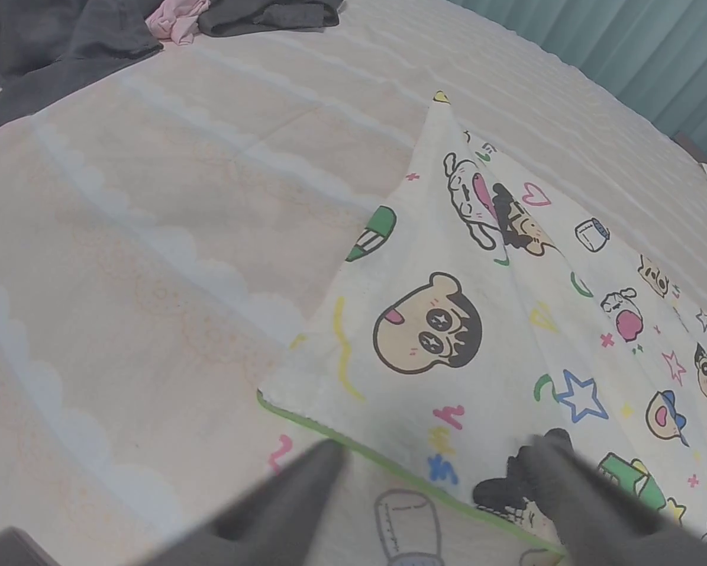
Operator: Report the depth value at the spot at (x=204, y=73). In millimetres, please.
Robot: Depth: 219 mm.
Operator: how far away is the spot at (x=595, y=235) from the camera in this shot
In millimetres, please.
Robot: 183 mm.
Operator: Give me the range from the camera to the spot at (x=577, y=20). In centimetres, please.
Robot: Maybe 72.0 cm.
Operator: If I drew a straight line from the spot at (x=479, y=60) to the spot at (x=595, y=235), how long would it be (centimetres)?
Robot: My estimate is 35.7 cm.
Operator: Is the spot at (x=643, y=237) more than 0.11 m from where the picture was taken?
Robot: yes
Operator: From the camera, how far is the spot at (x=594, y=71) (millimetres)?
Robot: The spot at (x=594, y=71) sits about 819 mm away.
